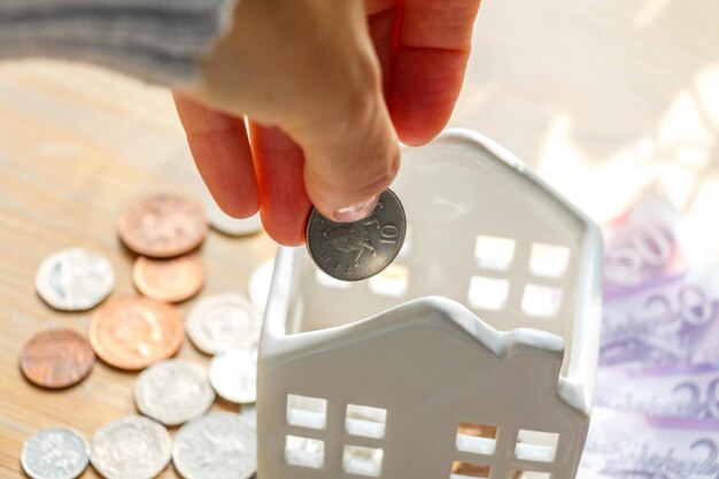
the copper coin seen at (136, 332) observed depth = 46.8 cm.
point (36, 187) camera depth = 50.5 cm.
d_depth(point (207, 130), point (293, 51)) = 9.9 cm.
point (36, 187) → the copper coin seen at (136, 332) length = 6.5 cm.
